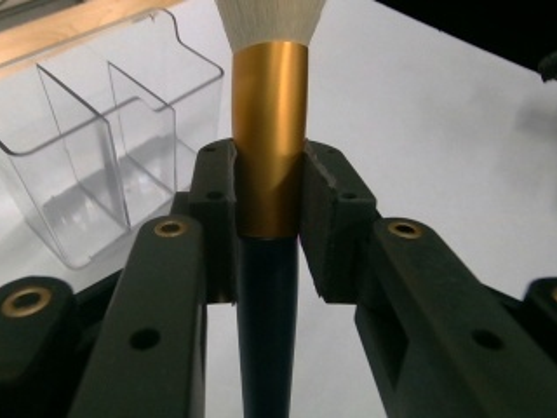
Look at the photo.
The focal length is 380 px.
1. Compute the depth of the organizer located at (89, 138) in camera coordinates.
164 millimeters.
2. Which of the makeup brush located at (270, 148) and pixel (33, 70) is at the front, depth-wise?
The makeup brush located at (270, 148).
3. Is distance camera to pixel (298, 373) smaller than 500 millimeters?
Yes.
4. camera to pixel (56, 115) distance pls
203 millimeters.
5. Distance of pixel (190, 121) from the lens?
224 millimeters.
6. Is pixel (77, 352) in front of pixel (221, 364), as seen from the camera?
Yes.
